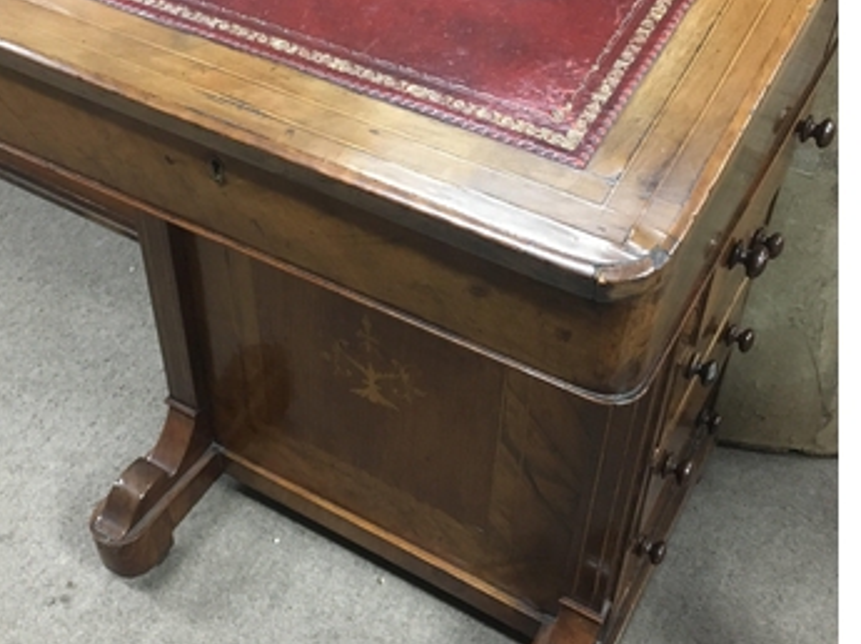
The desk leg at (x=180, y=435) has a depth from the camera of 153.3cm.
